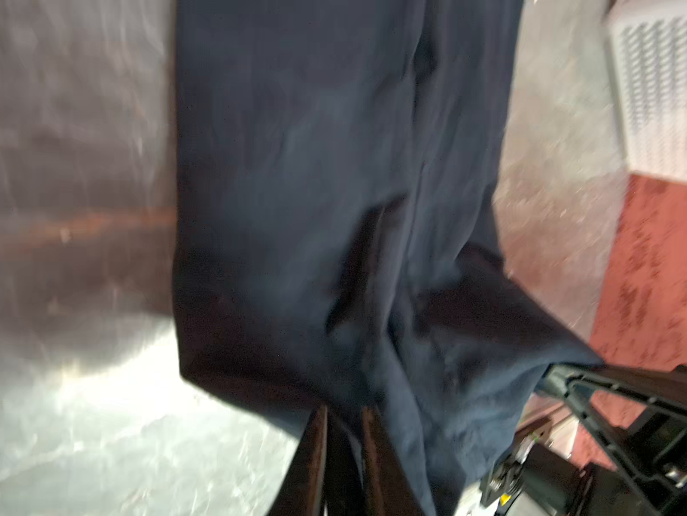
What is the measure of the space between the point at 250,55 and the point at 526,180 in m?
0.298

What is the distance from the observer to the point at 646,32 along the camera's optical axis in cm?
32.9

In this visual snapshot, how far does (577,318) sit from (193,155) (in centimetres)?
61.3

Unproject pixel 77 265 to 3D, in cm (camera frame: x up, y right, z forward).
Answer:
(-0.3, -10.0, 10.9)

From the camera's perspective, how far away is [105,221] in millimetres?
112

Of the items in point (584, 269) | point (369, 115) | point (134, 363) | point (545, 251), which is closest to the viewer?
point (134, 363)

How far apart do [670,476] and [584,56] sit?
39.5cm

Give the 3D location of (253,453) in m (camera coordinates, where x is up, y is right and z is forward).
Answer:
(-0.105, -0.052, 0.167)

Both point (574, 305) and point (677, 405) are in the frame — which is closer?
point (677, 405)

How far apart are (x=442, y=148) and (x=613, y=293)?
0.634m

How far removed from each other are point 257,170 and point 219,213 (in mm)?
25

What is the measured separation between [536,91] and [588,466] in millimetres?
402

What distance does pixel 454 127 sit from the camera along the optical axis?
193mm

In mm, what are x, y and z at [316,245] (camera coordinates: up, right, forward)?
(6, -13, 146)

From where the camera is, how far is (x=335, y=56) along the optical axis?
13.3 centimetres

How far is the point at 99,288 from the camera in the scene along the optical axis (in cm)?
11.4

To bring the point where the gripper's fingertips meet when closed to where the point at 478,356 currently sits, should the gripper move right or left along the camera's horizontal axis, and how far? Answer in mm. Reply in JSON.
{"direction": "right", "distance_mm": 84}

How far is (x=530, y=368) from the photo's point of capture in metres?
0.186

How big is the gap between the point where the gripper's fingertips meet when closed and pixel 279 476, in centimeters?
12.1

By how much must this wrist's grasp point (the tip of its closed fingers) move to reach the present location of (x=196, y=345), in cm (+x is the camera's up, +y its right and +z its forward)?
(1.3, -6.6, 3.7)

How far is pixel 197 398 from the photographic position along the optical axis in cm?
14.4

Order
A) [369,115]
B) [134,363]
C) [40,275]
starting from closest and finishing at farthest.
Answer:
[40,275] → [134,363] → [369,115]

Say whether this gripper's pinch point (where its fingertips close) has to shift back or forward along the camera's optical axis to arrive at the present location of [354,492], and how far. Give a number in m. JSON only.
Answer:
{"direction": "back", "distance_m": 0.023}

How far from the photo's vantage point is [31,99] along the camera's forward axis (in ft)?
0.315

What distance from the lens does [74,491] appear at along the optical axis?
0.397ft

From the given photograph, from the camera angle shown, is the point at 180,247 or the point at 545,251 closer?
the point at 180,247
